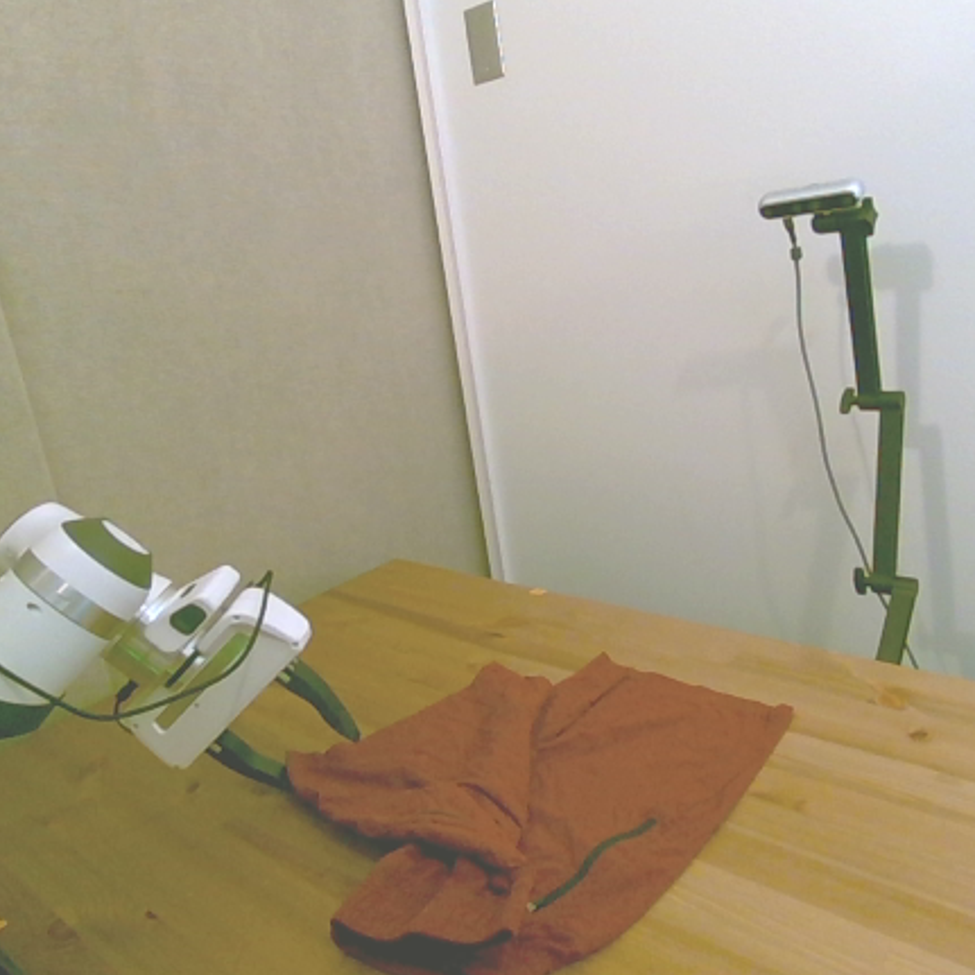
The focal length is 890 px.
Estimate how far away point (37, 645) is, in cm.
66.5
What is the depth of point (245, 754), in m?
0.841
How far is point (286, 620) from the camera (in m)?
0.794
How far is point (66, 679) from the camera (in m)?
0.691
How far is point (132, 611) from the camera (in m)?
0.716
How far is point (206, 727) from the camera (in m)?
0.824
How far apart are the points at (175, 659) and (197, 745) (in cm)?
10.0
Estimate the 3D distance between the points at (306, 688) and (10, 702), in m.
0.239
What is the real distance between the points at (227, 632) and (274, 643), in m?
0.043
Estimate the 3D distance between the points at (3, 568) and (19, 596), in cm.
11.0
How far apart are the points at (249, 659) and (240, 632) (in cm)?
2.7
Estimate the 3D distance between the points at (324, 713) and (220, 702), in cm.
9.5
